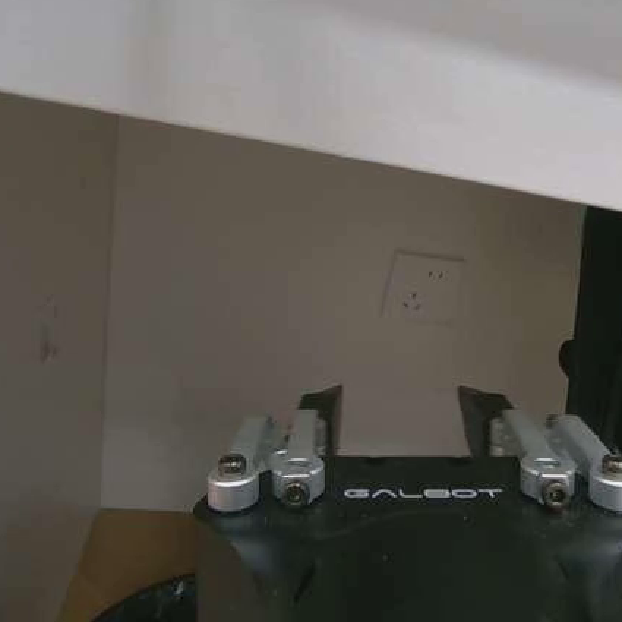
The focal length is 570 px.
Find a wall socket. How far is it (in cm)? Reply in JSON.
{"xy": [422, 287], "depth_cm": 65.6}
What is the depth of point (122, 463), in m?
0.653
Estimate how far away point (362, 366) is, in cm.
67.0
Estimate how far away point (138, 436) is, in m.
0.649
